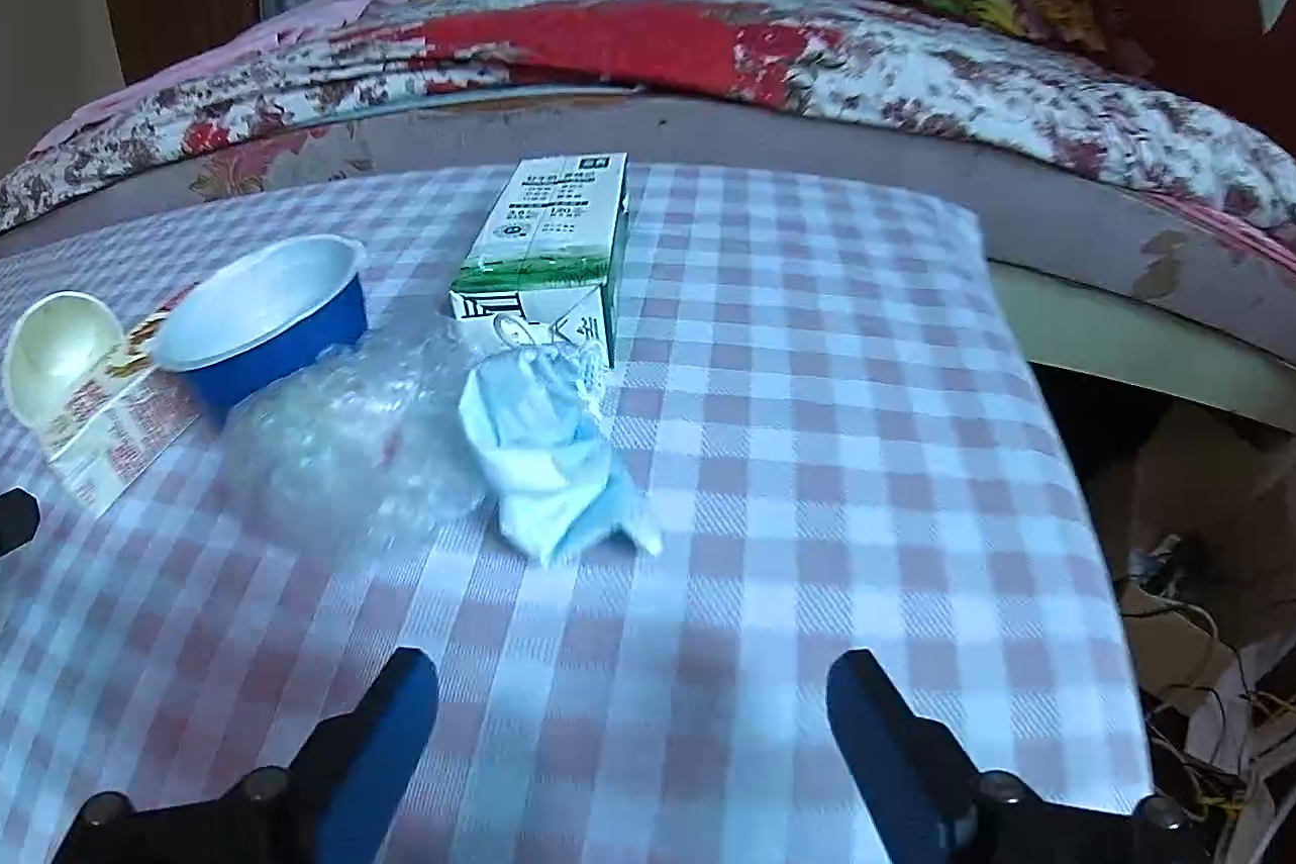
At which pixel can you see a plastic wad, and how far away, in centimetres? (361, 434), 14.8 centimeters
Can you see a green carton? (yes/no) Yes
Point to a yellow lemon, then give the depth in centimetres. Not in this picture
